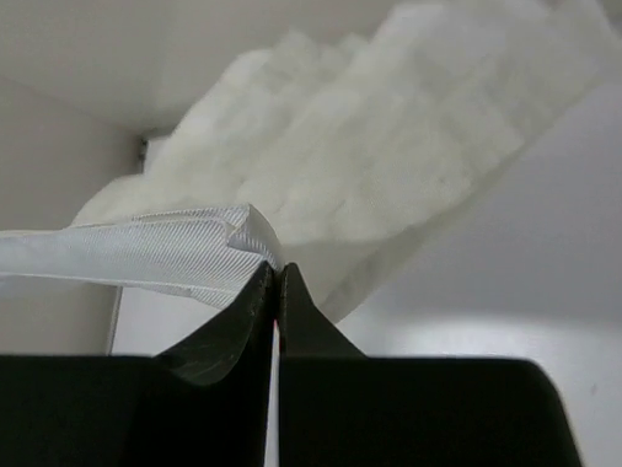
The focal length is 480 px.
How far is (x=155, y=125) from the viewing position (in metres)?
0.957

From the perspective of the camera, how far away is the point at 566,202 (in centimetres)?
48.2

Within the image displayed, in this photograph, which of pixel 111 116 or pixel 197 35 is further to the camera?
pixel 111 116

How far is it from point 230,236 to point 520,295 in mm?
417

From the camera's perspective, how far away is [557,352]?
0.463 meters

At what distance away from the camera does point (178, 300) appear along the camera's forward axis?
779mm

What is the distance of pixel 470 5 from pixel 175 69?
444 mm

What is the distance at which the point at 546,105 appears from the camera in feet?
1.623

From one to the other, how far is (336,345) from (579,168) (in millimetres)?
482

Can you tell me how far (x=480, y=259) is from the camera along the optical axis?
0.520 m

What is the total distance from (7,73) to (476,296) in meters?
0.791

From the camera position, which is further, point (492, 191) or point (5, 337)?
point (5, 337)

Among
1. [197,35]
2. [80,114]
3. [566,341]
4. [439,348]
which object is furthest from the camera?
[80,114]

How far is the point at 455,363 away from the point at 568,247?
501 millimetres

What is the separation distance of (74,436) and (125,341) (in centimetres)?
87.9

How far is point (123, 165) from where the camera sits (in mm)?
965

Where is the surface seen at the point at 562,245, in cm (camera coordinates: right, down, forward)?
(24.6, 1.1, 47.7)

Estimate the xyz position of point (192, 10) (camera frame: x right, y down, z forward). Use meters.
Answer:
(-0.145, -0.273, 0.573)

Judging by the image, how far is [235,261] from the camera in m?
0.157

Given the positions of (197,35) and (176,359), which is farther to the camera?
(197,35)

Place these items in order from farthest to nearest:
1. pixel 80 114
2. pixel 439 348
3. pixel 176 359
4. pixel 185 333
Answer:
pixel 80 114
pixel 185 333
pixel 439 348
pixel 176 359

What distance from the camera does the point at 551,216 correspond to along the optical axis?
488 mm

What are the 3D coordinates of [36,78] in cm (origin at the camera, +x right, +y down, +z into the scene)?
(-46.0, -26.0, 77.9)
